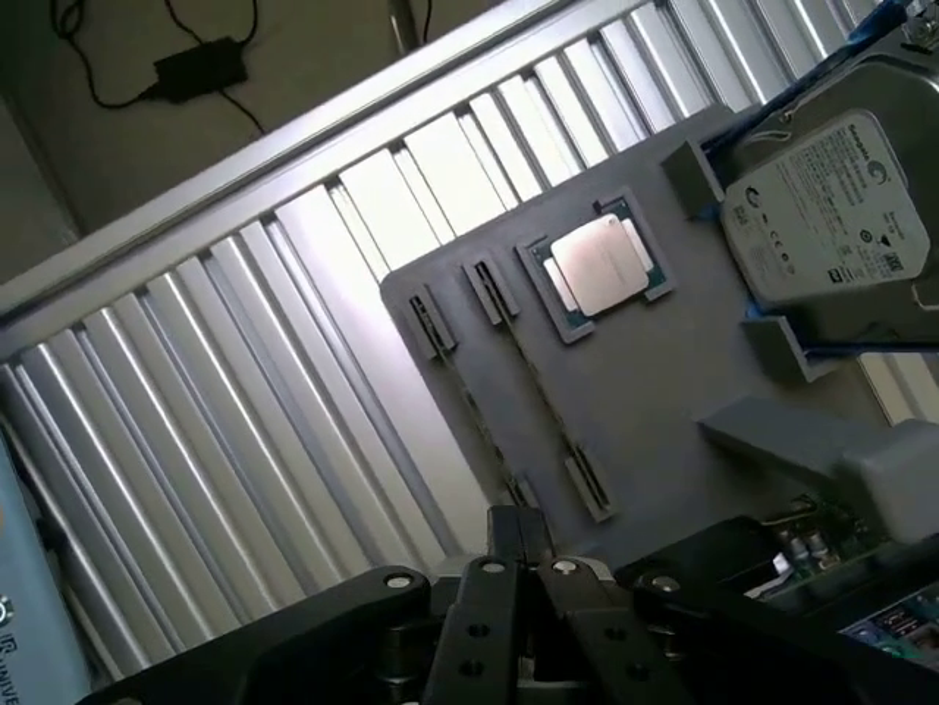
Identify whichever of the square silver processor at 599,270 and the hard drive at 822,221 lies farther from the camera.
The square silver processor
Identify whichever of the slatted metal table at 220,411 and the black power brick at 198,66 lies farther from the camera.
The black power brick
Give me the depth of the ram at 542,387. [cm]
30.2 centimetres
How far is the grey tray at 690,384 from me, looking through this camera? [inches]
11.9 inches
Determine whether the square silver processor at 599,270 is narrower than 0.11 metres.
Yes
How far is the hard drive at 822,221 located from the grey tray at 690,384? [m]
0.107 metres
